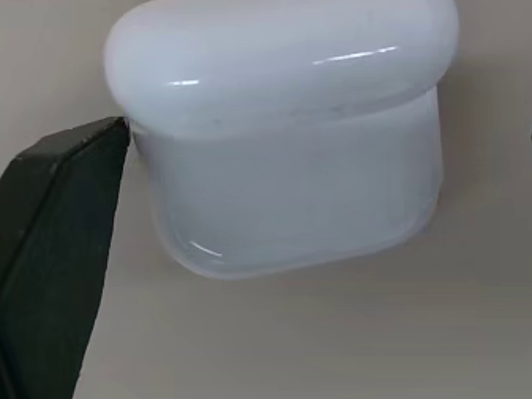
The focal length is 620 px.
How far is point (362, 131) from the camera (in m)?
0.090
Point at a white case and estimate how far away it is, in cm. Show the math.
Location: (286, 114)
Endpoints: (137, 148), (438, 99)
Apparent size = √((438 − 137)² + (148 − 99)²) = 305 px
True size ≈ 4.5 cm
Depth = focal length × true size ÷ apparent size = 620 × 4.5 ÷ 305 = 9.1 cm
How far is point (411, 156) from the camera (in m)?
0.093
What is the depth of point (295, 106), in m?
0.084
